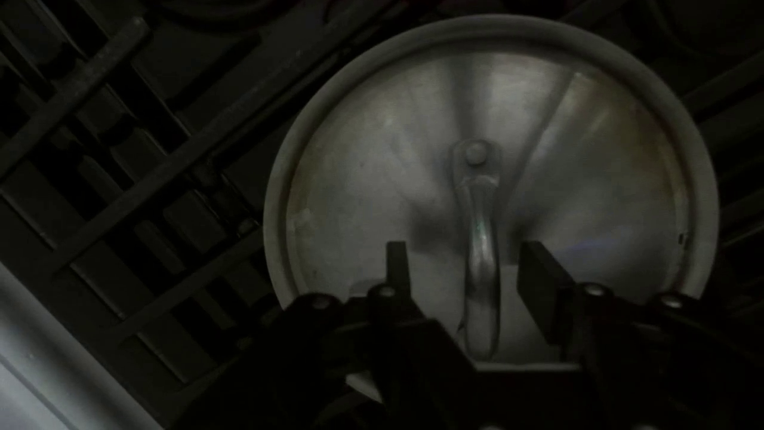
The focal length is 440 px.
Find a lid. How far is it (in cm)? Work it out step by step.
Pixel: (515, 82)
Edge pixels: (290, 129), (715, 241)
Size in the image = sqrt((715 - 290)**2 + (241 - 129)**2) = 440 px
True size ~ 16.5 cm
Depth = focal length * true size / size in the image = 440 * 16.5 / 440 = 16.5 cm
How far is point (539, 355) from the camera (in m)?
0.176
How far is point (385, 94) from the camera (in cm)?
16.9
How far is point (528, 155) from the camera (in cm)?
16.6
